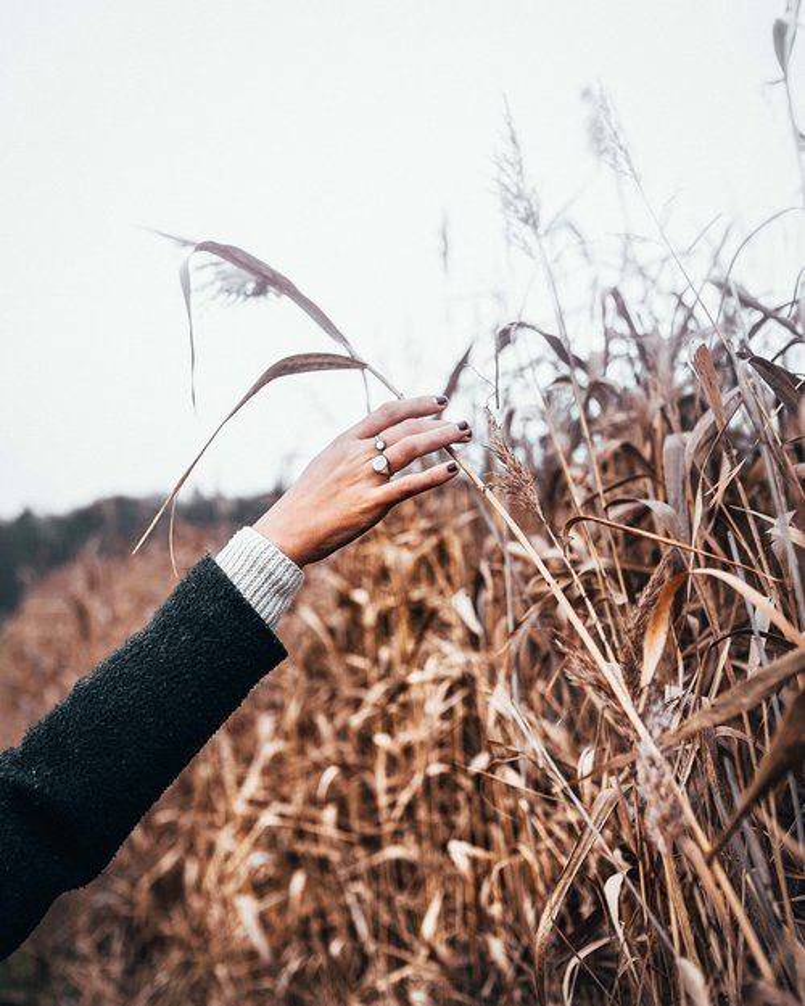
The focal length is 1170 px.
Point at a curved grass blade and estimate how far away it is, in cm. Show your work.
Position in the image: (258, 385)
Edges: (132, 552), (335, 353)
Size in the image = √((335 - 132)² + (552 - 353)²) = 284 px
Physical size ≈ 22.7 cm
Distance = focal length × physical size / size in the image = 1170 × 22.7 / 284 = 93.5 cm
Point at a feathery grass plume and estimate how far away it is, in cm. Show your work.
Position in the image: (511, 470)
Edges: (485, 408), (543, 522)
Size in the image = √((543 - 485)² + (522 - 408)²) = 128 px
Physical size ≈ 9.2 cm
Distance = focal length × physical size / size in the image = 1170 × 9.2 / 128 = 84.1 cm
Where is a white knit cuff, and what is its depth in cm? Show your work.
Position in the image: (261, 573)
Edges: (234, 536), (285, 609)
Size in the image = √((285 - 234)² + (609 - 536)²) = 89 px
Physical size ≈ 6.9 cm
Distance = focal length × physical size / size in the image = 1170 × 6.9 / 89 = 90.7 cm
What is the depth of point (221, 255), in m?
0.91
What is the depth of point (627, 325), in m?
1.14
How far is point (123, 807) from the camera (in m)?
0.91
